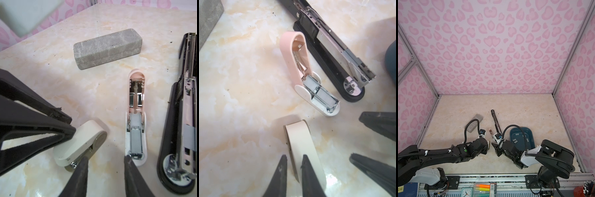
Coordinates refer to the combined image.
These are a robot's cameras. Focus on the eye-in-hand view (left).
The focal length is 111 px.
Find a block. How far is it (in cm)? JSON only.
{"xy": [107, 48], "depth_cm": 24.6}
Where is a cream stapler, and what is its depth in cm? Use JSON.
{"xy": [83, 141], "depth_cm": 12.6}
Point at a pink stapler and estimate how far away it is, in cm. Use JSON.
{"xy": [136, 129], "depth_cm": 14.5}
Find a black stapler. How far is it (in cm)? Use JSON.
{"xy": [187, 119], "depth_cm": 13.3}
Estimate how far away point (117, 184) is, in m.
0.13
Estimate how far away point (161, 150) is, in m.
0.14
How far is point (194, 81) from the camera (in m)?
0.17
